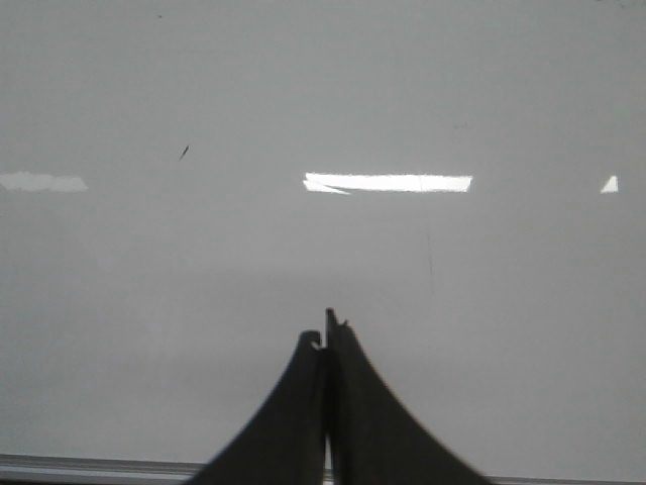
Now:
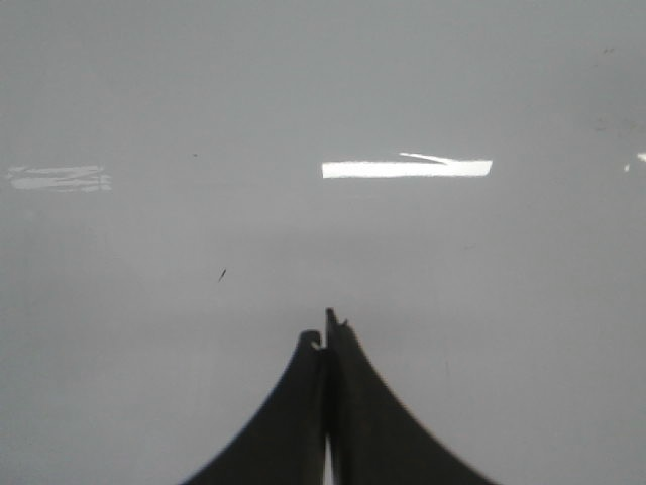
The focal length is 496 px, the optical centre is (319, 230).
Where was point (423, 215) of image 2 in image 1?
[409, 90]
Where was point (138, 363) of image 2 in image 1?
[84, 250]
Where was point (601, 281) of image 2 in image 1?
[599, 164]
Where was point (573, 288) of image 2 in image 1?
[570, 171]
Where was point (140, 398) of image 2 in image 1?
[85, 291]
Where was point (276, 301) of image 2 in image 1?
[243, 182]
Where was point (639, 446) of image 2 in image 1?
[641, 346]
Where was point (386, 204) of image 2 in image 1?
[369, 77]
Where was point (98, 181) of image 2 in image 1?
[50, 46]
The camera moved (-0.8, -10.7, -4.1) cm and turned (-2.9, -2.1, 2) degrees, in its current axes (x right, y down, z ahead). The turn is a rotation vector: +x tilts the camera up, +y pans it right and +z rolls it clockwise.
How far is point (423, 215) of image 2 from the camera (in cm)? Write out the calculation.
In image 1: (409, 90)
Lens distortion: small
Corrected for the turn = (409, 90) rotated by (2.9, 2.1, -2) degrees = (424, 58)
Parallax in y = 58 - 215 = -157 px
Pixels from centre = 58 - 230 = -172 px
Depth = (focal length × move down - pixels from centre × move ahead) / parallax = (496 × (-10.7) - (-172) × (-4.1)) / (-157) = (-5307.2 - 705.2) / (-157) = -6012.4 / (-157) = 38.3 cm
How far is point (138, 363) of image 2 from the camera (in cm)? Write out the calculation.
In image 1: (84, 250)
Lens distortion: small
Corrected for the turn = (84, 250) rotated by (2.9, 2.1, -2) degrees = (107, 232)
Parallax in y = 232 - 363 = -131 px
Pixels from centre = 232 - 230 = 2 px
Depth = (focal length × move down - pixels from centre × move ahead) / parallax = (496 × (-10.7) - 2 × (-4.1)) / (-131) = (-5307.2 - (-8.2)) / (-131) = -5299 / (-131) = 40.5 cm
